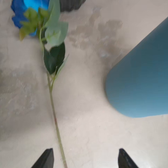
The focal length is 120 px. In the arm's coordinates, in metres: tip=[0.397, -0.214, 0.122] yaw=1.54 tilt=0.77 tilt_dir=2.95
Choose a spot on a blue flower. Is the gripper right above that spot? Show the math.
Blue flower: at (53, 60)
Where the gripper would land: (74, 141)
Error right in the image ≈ -0.039 m
Error up in the image ≈ 0.118 m
Image right, in the arm's axes = (cos(yaw), sin(yaw)) = (cos(1.54), sin(1.54)) = (0.031, 1.000)
Image up, in the arm's axes = (-sin(yaw), cos(yaw)) = (-1.000, 0.031)
Move = error right × image right + error up × image up = -0.039 × (0.031, 1.000) + 0.118 × (-1.000, 0.031) = (-0.119, -0.035) m
Goal = tip + move = (0.397, -0.214) + (-0.119, -0.035) = (0.278, -0.249) m
Length of the move = √((-0.119)² + (-0.035)²) = 0.124 m
Lined up (within 0.02 m)? 0.124 ≥ 0.02, so no
